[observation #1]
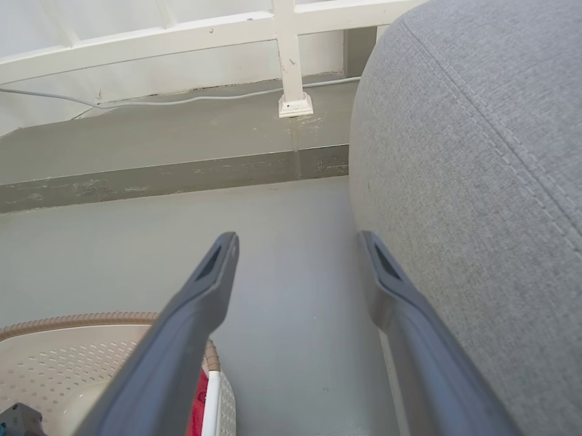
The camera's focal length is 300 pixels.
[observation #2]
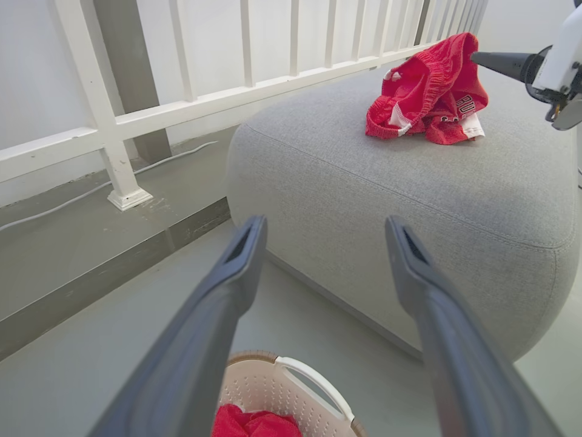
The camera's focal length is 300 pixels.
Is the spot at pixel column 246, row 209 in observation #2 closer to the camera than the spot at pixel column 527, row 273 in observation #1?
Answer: no
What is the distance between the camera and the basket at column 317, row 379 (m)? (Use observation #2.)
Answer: about 0.334 m
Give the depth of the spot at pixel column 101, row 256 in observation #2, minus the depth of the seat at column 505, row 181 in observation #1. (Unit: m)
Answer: 0.451 m
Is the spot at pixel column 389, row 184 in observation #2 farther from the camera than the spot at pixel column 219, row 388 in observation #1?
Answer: yes
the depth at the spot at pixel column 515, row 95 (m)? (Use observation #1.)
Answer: about 0.142 m
